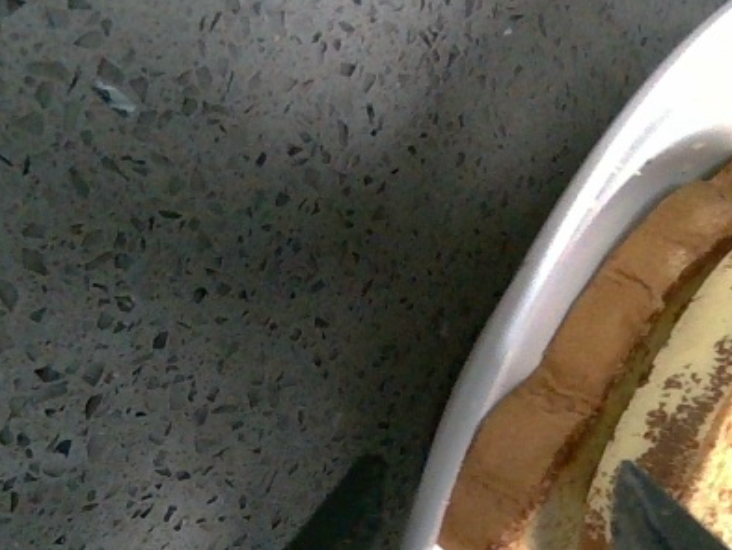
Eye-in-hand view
1. Tell me whether point (79, 217) is closer to the camera than point (509, 127).
(A) No
(B) Yes
B
2. How far is point (645, 2) from where the picture was taken?
(A) 0.092 m
(B) 0.150 m
(C) 0.057 m
(D) 0.244 m
B
3. Say the depth of point (105, 325).
(A) 0.092 m
(B) 0.051 m
A
4. Taking depth into account, what's the distance between point (8, 321) and point (645, 2)?
(A) 0.274 m
(B) 0.130 m
B
